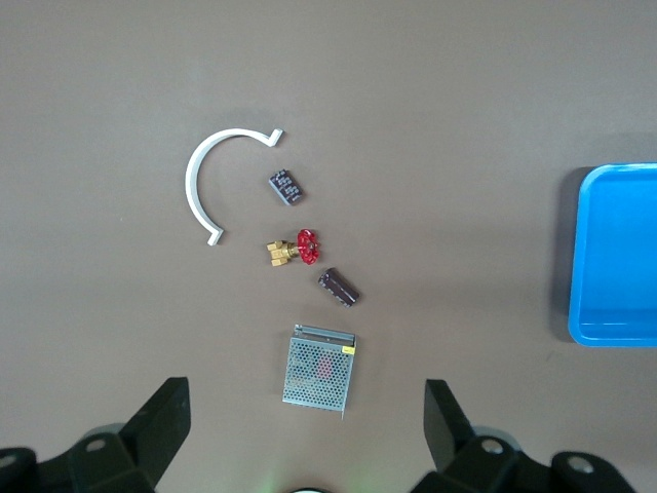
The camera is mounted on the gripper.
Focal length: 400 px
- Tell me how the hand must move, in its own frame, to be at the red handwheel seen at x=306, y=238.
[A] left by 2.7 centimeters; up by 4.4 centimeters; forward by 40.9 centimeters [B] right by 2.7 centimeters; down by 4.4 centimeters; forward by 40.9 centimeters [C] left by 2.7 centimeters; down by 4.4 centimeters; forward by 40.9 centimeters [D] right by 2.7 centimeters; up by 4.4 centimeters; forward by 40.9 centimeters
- [A]
